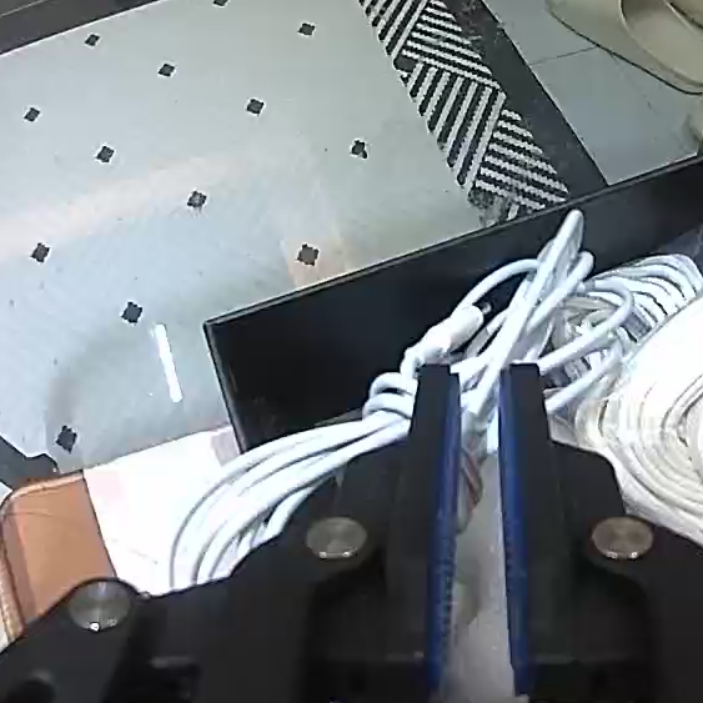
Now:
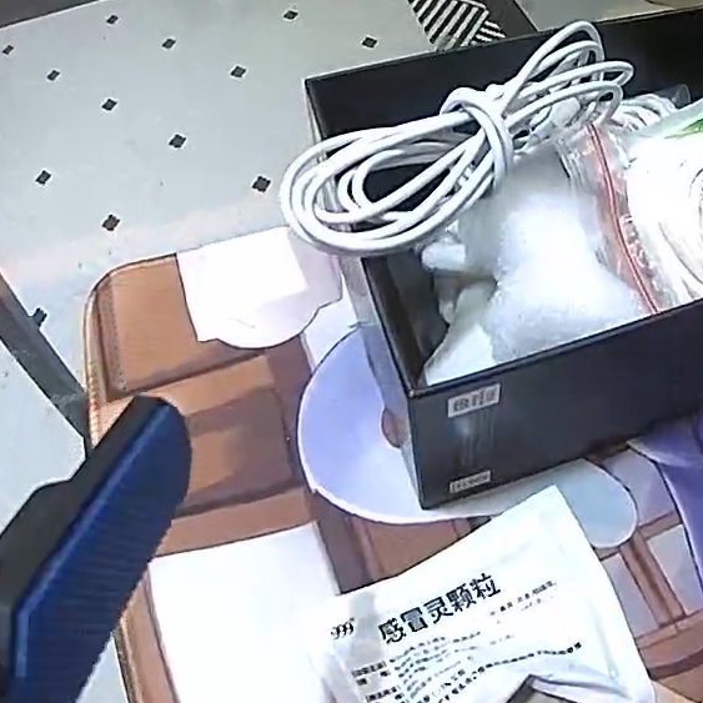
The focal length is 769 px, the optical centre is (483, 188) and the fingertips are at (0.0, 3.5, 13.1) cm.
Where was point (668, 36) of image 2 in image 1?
[686, 183]
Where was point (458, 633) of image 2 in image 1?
out of view
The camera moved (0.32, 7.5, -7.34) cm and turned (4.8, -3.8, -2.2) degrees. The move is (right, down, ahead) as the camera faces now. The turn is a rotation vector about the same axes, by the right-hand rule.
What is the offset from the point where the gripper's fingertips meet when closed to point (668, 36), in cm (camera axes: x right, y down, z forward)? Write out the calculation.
In image 1: (686, 183)
Lens distortion: small
Without the rotation = (686, 183) rotated by (-4.8, 3.8, 2.2) degrees = (741, 257)
Disparity in y = 257 − 36 = 221 px
Pixels from centre = 257 − 188 = 69 px
Depth = (focal length × move down − pixels from centre × move ahead) / disparity = (769 × 7.5 − 69 × (-7.34)) / 221 = (5767.5 − (-506.46)) / 221 = 6273.96 / 221 = 28.4 cm
Right of the camera ≈ 7.1 cm
Down from the camera ≈ -5.8 cm
Offset = (right, down, depth) − fingertips = (7.1, -5.8, 28.4) − (0.0, 3.5, 13.1) = (7.1, -9.3, 15.3) cm
Between the fingers? no
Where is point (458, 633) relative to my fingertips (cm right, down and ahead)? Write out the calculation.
In image 1: out of view, so can't triangulate
Depth ≈ 18.2 cm
Right of the camera ≈ -0.7 cm
Down from the camera ≈ 12.0 cm
Offset = (right, down, depth) − fingertips = (-0.7, 12.0, 18.2) − (0.0, 3.5, 13.1) = (-0.7, 8.5, 5.1) cm
Between the fingers? no
